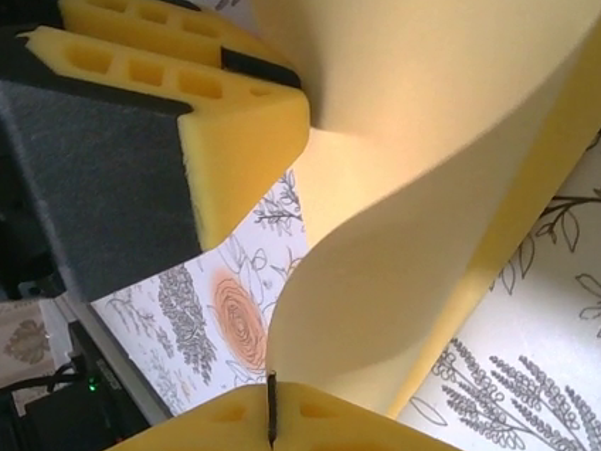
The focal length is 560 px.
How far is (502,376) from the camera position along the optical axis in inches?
4.61

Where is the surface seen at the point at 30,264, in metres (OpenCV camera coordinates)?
(-0.067, 0.010, 0.133)

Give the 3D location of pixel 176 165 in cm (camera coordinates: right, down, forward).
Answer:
(-2.4, -1.2, 10.7)

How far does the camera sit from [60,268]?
4.77 inches

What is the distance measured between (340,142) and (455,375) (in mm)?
59

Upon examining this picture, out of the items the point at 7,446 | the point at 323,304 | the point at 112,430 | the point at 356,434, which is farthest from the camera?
the point at 112,430

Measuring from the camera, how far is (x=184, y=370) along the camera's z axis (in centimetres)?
28.8

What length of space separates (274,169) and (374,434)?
6.9cm

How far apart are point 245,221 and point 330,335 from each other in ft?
0.190

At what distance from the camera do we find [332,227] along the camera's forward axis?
144mm

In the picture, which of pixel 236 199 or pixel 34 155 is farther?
pixel 236 199

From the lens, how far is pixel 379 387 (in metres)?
0.140

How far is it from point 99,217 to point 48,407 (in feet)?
1.183

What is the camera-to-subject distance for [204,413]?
0.079 m

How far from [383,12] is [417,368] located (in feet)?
0.263

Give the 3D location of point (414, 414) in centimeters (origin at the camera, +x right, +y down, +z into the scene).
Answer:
(2.9, 4.8, 14.4)

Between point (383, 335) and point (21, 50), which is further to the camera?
point (383, 335)

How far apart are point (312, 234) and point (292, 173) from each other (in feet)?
0.060

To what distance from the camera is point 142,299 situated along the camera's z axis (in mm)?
316

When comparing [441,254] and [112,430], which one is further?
[112,430]

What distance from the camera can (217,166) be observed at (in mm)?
111

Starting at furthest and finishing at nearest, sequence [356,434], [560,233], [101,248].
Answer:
[101,248] > [560,233] > [356,434]

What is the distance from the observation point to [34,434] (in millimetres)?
393
